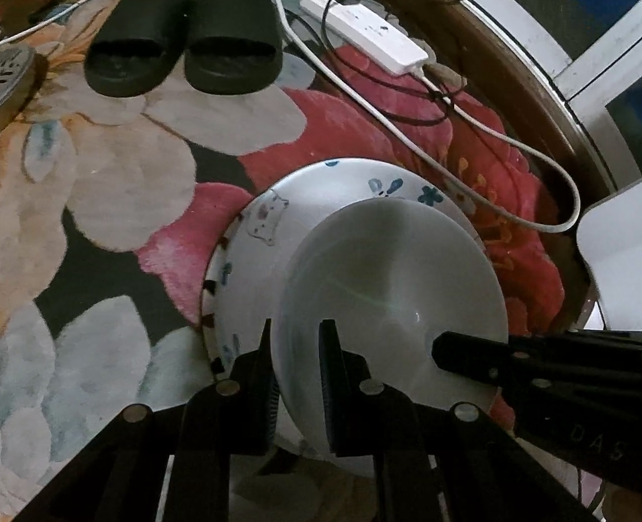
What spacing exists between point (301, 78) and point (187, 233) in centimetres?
20.3

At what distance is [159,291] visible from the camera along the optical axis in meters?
0.184

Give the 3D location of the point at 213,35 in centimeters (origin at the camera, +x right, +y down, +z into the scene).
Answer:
(-9.5, -20.4, 21.1)

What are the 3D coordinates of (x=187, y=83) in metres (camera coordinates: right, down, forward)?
(-0.124, -0.166, 0.235)

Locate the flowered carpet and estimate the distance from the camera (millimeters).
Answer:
(116,178), 192 millimeters

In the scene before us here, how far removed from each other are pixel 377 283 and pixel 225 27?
26.3 cm

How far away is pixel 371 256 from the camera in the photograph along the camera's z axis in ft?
0.467

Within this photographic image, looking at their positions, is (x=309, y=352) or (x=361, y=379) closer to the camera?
(x=361, y=379)

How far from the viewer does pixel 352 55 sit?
12.67 inches

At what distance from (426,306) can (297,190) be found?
99 millimetres

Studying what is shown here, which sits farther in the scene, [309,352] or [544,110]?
[544,110]

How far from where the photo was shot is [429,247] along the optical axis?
13.6cm

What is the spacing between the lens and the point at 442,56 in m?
0.413

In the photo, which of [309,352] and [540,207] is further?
[540,207]

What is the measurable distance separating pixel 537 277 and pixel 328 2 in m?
0.435

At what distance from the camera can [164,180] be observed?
0.205 meters

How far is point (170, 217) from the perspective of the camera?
0.200 metres

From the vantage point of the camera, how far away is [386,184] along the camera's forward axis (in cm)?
20.8
